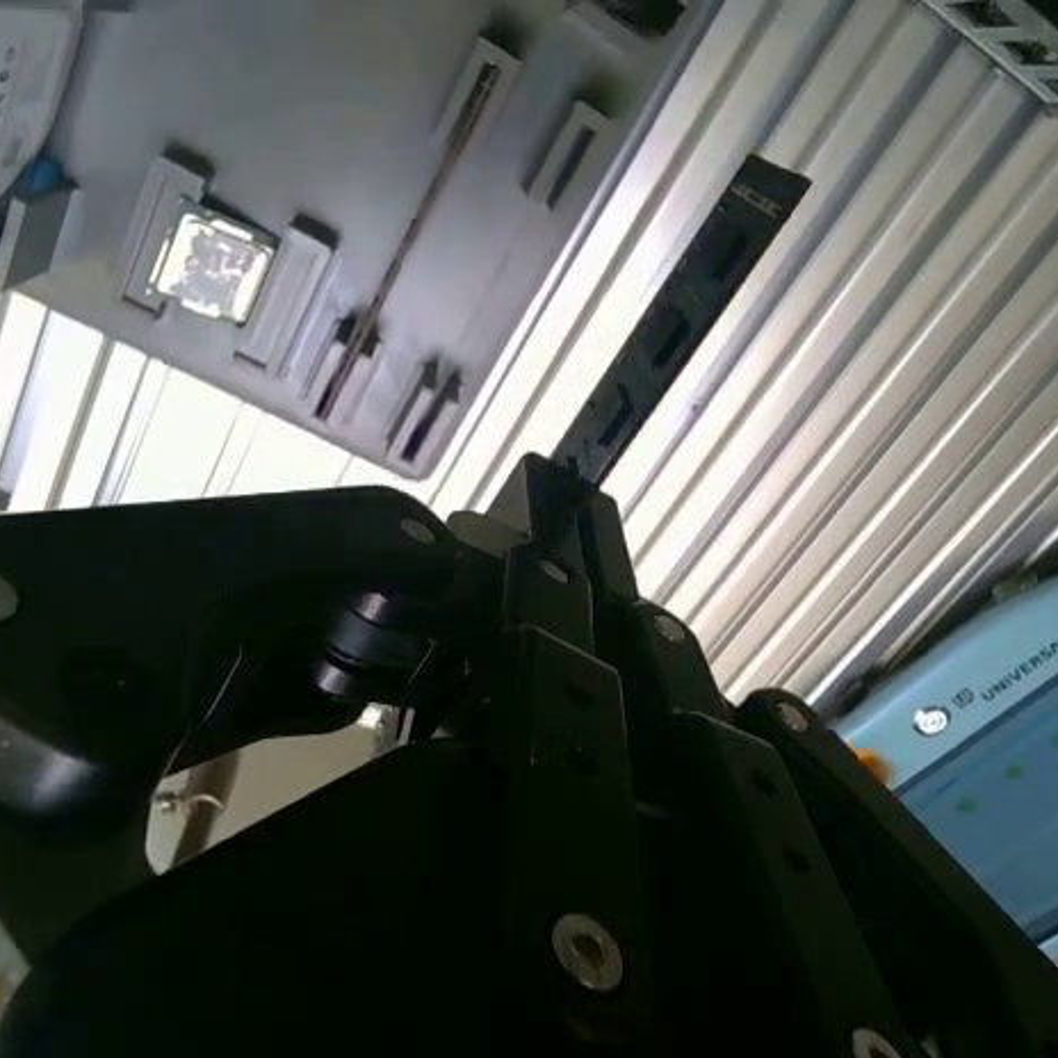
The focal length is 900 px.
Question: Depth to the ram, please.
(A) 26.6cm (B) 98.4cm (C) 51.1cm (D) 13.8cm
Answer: D

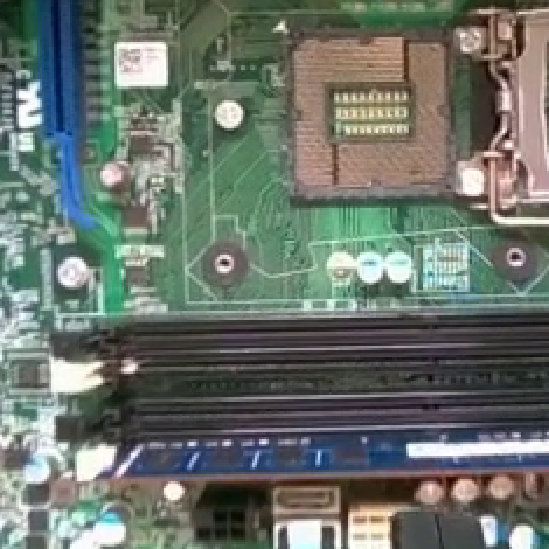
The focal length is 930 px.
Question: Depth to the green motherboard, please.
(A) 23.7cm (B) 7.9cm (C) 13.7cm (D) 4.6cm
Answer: A

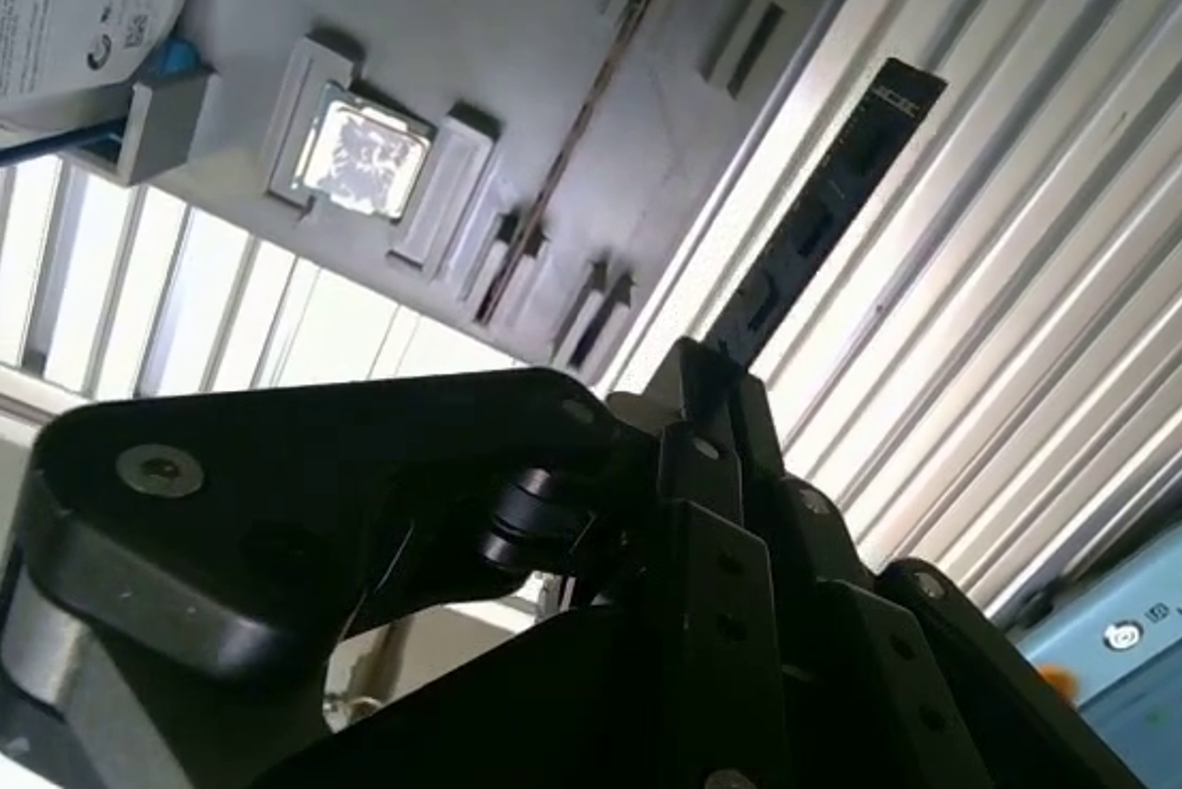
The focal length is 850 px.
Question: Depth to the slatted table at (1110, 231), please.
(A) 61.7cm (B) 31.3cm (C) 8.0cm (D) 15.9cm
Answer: B

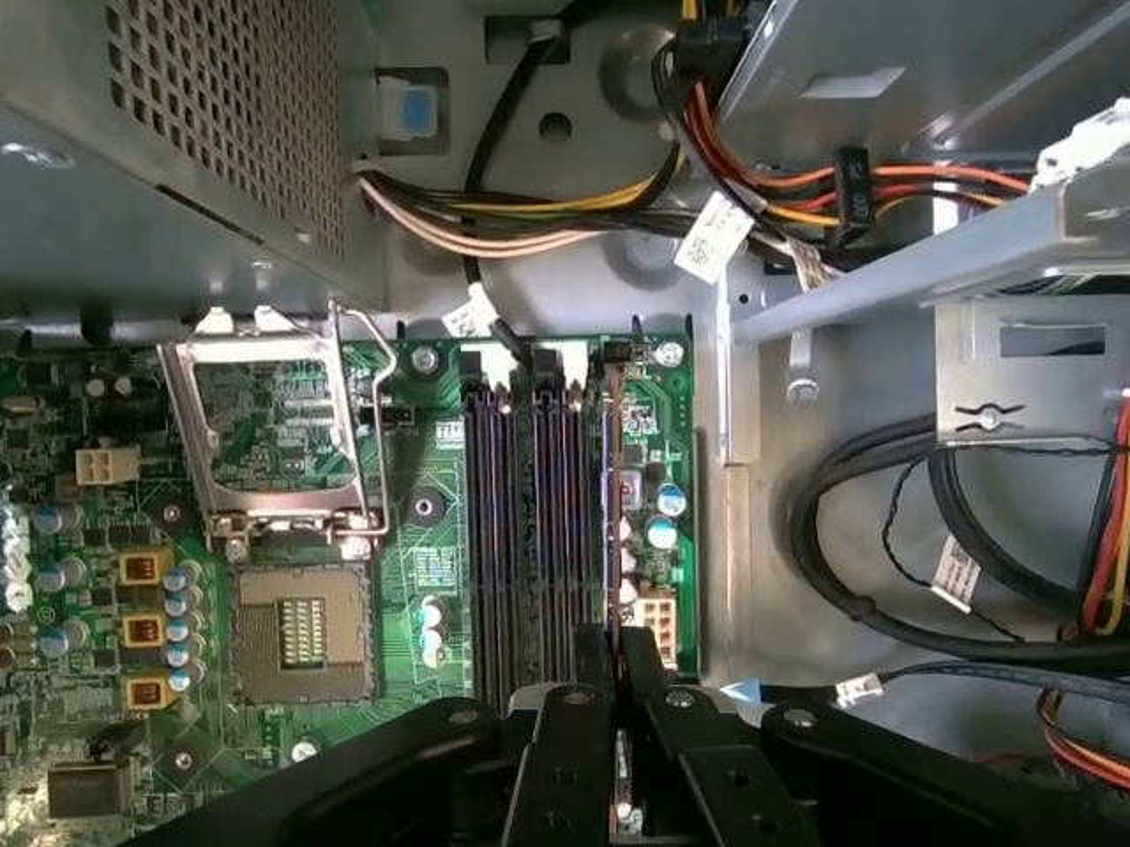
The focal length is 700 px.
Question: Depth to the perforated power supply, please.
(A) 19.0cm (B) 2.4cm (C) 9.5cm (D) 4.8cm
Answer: C

